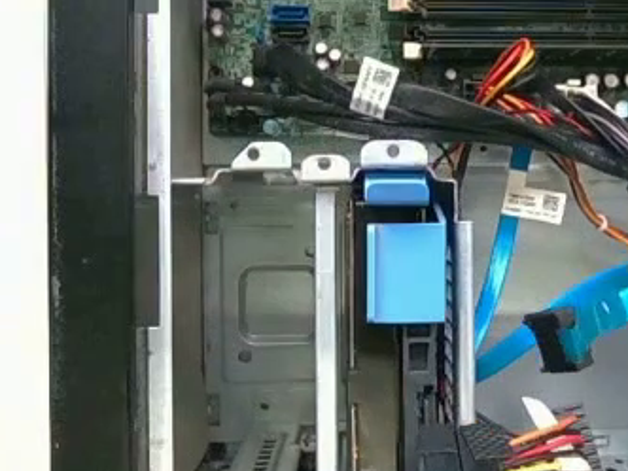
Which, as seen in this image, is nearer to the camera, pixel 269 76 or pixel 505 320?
pixel 269 76

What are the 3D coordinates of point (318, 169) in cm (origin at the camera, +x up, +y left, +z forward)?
(1.7, -0.2, 19.6)

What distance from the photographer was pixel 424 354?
0.204m

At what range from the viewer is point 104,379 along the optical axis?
18.7 centimetres

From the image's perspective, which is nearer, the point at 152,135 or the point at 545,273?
the point at 152,135

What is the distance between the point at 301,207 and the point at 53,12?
184 mm

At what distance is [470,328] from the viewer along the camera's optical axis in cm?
20.8

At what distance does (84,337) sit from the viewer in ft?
0.611

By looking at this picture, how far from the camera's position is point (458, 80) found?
32.5cm

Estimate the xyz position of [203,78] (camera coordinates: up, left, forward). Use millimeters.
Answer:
(70, 49, 338)

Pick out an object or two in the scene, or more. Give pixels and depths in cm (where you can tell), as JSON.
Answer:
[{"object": "light-blue cable", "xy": [594, 305]}, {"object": "disk", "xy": [405, 267], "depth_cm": 19.8}, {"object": "red-orange wire", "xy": [555, 445]}]

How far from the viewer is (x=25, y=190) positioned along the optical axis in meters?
0.365

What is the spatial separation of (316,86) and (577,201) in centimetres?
12.8

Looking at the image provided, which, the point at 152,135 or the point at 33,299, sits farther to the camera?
the point at 33,299

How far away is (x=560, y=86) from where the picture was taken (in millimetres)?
304

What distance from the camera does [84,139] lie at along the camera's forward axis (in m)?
0.183

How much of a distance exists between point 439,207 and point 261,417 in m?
0.191

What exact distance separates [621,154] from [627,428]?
0.152m
